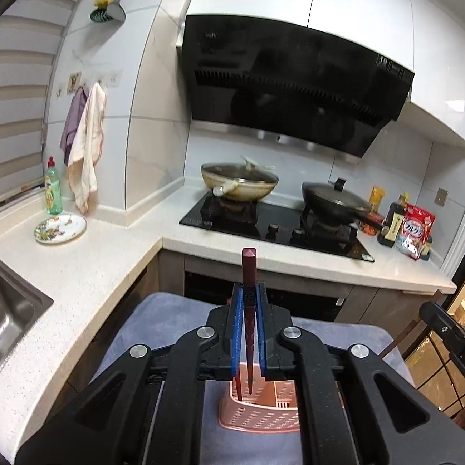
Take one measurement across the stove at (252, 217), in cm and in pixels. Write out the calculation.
Real size ≈ 71.2 cm
Edges: (194, 206), (357, 238)
Size in the image = √((357 − 194)² + (238 − 206)²) = 166 px
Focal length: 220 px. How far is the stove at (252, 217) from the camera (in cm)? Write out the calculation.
Depth = focal length × real size / size in the image = 220 × 71.2 / 166 = 94.4 cm
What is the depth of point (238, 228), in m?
0.81
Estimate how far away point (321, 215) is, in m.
0.87
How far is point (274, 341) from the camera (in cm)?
7.5
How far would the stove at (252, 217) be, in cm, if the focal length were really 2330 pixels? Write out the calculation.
Depth = focal length × real size / size in the image = 2330 × 71.2 / 166 = 999.4 cm
